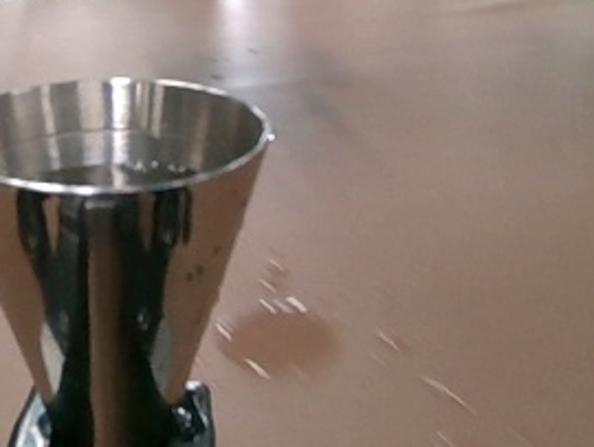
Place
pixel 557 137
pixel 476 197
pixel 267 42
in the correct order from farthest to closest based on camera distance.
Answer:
pixel 267 42 > pixel 557 137 > pixel 476 197

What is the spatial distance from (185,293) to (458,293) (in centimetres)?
37.0

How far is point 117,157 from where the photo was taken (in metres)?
0.139

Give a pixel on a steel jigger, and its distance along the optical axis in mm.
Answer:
(100, 265), 107 mm

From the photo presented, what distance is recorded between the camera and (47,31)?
1.172 meters

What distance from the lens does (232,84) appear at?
867 mm

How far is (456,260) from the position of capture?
50.6cm

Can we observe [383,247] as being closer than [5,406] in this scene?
No

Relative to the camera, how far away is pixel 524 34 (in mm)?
978

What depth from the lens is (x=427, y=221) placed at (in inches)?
21.90

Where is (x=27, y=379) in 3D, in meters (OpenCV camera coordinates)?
(-0.131, 0.076, 0.410)

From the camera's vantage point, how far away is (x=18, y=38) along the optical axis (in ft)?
3.786

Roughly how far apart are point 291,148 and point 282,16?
51.3cm

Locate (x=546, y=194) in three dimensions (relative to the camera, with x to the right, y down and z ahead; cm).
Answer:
(16.0, -2.0, 58.3)

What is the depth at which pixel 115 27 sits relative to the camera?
3.837 feet

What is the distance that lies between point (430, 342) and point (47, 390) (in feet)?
1.059

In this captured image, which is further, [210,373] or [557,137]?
[557,137]

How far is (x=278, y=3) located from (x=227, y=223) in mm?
1184
